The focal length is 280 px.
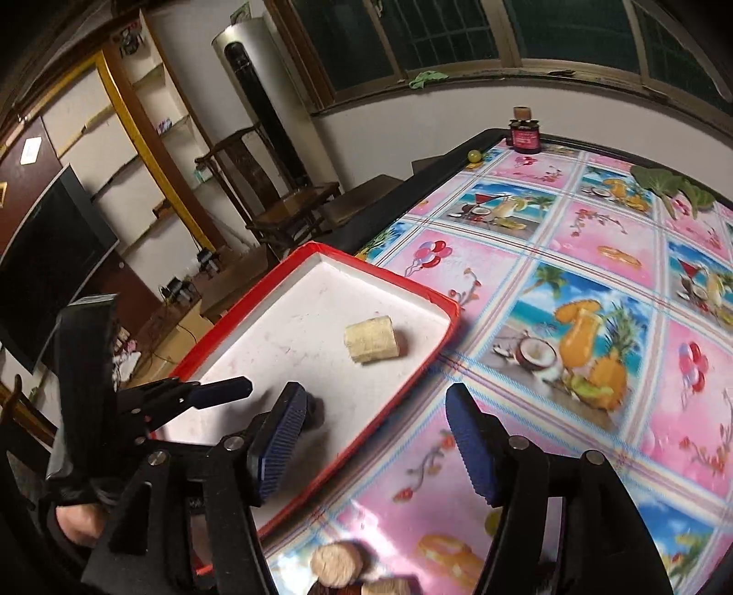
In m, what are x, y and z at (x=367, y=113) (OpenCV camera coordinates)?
(-0.040, -1.216, 1.385)

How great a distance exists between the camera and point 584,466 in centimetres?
5.9

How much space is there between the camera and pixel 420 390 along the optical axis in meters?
0.201

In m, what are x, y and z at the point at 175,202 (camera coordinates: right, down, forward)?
(-1.296, -0.738, 1.392)

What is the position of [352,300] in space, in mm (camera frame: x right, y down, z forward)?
(-22, -14, 275)

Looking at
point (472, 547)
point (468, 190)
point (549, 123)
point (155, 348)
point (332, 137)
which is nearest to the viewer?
point (472, 547)

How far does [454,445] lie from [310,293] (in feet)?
0.701

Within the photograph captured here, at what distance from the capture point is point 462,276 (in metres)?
0.262

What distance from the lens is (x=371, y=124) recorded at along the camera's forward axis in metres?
1.436

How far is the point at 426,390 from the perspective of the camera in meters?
0.199

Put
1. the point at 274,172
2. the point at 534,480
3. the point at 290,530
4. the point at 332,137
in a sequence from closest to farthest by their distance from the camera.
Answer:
the point at 534,480
the point at 290,530
the point at 274,172
the point at 332,137

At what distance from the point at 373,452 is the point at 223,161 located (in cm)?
171.2

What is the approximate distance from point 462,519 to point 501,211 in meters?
0.327

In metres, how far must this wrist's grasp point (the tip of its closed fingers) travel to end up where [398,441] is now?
0.074

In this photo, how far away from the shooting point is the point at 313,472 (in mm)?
177

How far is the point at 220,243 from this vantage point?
171.6cm

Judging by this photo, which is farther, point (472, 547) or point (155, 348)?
point (155, 348)

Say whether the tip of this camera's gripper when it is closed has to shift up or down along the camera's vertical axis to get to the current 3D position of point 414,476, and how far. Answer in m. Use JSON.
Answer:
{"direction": "down", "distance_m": 0.068}

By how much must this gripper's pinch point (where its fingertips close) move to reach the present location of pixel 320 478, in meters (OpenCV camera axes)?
(-0.034, 0.064, 0.021)

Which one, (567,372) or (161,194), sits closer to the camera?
(567,372)

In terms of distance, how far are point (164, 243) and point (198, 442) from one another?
1882mm

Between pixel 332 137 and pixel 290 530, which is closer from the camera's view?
pixel 290 530

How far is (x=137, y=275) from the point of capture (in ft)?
4.612

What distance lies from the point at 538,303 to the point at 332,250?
21.0cm

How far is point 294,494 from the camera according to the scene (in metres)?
0.168

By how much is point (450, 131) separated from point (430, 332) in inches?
54.43

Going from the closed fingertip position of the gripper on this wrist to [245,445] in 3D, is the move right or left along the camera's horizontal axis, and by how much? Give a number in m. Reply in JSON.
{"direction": "left", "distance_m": 0.041}
